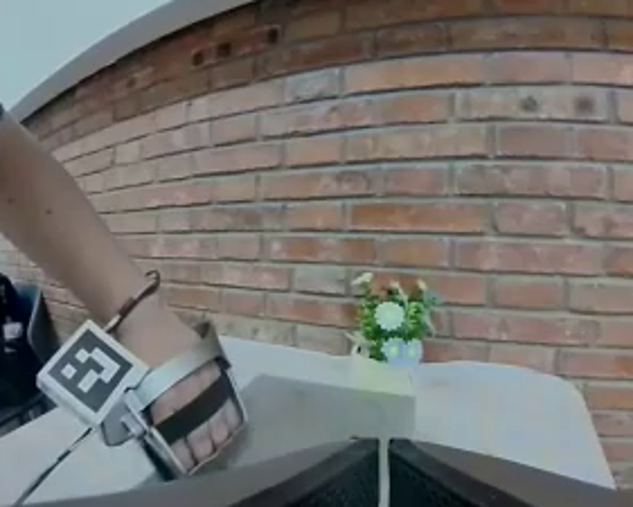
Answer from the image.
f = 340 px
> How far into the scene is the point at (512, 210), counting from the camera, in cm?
That's 46.2 centimeters.
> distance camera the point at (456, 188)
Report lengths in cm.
The camera is 50.0 centimeters from the point at (456, 188).
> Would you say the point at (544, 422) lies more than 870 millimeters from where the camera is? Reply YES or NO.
NO
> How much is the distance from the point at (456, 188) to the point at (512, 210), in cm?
roughly 9.6 centimeters
